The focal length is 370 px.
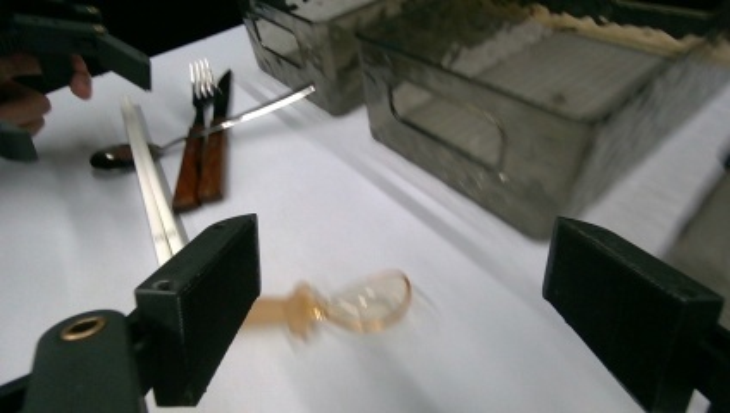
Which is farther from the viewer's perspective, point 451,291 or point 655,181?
point 655,181

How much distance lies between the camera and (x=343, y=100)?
0.297 meters

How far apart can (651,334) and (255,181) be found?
238 mm

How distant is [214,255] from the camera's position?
0.073 metres

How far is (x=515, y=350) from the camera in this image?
16.1 centimetres

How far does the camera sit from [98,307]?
0.206 m

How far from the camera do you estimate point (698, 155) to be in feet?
0.739

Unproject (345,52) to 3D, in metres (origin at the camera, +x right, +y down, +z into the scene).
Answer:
(-0.014, -0.113, 0.273)

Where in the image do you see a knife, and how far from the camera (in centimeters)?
(217, 140), 29.0 centimeters

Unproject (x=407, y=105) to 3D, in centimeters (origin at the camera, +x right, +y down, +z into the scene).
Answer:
(2.6, -6.2, 22.8)

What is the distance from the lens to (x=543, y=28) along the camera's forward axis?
351mm

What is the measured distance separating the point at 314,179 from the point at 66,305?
0.527 feet

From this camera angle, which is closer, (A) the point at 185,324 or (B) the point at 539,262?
(A) the point at 185,324

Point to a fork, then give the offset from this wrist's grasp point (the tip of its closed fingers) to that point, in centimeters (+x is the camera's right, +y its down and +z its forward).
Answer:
[197,129], offset (-14.5, -7.2, 19.2)

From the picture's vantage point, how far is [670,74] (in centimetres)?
17.2

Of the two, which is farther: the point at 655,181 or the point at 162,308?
the point at 655,181

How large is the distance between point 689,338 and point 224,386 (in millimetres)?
168

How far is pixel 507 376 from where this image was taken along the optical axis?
6.07 inches

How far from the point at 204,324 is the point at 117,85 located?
0.443 m
